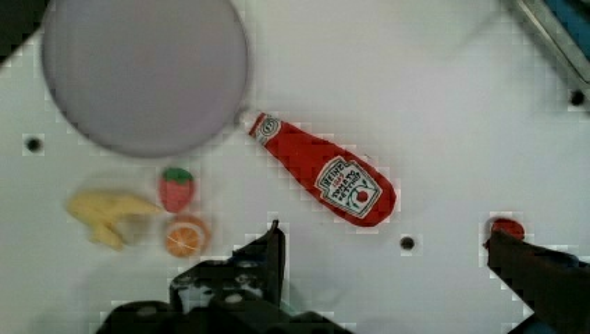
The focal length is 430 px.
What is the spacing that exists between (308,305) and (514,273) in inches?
13.71

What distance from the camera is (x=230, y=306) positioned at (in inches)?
3.85

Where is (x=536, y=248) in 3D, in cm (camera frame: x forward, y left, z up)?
(14.2, -7.7, -2.8)

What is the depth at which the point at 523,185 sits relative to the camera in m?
0.484

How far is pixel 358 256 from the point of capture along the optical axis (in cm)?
47.7

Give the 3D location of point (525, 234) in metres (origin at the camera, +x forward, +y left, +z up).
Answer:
(0.479, -0.249, -0.080)

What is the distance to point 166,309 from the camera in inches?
3.81

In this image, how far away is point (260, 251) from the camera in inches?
5.19

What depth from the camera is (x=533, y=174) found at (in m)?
0.484

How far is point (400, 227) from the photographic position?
0.479m

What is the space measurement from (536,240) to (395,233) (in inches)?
6.19

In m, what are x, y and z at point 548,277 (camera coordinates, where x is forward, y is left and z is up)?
(0.131, -0.075, -0.035)

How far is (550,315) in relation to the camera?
13.0cm

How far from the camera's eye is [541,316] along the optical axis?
5.30 inches
